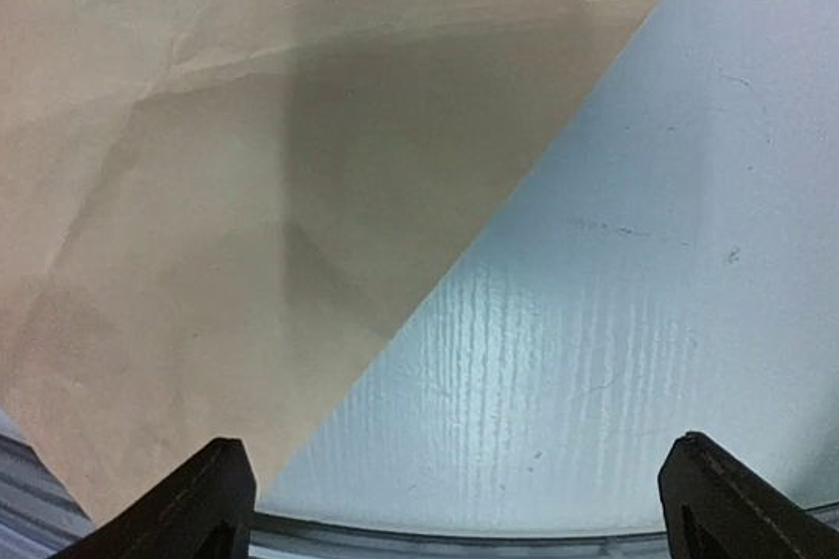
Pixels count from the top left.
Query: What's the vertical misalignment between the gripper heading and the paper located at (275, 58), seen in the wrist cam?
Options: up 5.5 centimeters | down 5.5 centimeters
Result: up 5.5 centimeters
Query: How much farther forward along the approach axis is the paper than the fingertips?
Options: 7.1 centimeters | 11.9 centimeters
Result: 11.9 centimeters
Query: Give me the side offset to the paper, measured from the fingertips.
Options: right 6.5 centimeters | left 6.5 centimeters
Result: left 6.5 centimeters
